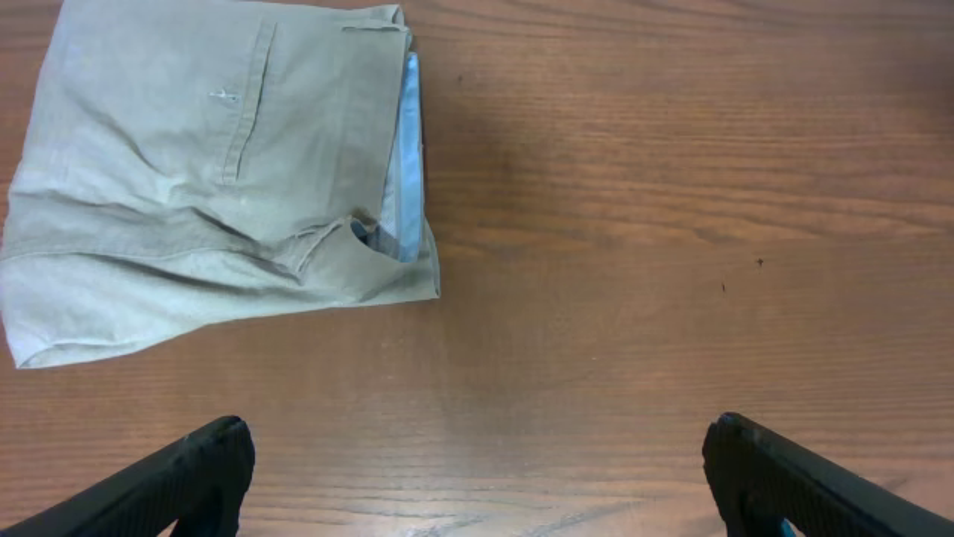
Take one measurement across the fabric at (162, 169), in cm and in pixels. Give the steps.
Actual size ≈ 26.7 cm
Edge pixels: (11, 189), (394, 141)
Apparent size = sqrt((394 - 11)^2 + (189 - 141)^2) = 386 px
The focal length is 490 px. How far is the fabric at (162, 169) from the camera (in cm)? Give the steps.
Distance = focal length * actual size / apparent size = 490 * 26.7 / 386 = 33.9 cm
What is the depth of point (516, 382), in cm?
34.5
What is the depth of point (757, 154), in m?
0.398
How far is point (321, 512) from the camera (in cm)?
31.8
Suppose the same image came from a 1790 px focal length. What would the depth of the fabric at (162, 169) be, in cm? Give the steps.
Distance = focal length * actual size / apparent size = 1790 * 26.7 / 386 = 123.8 cm
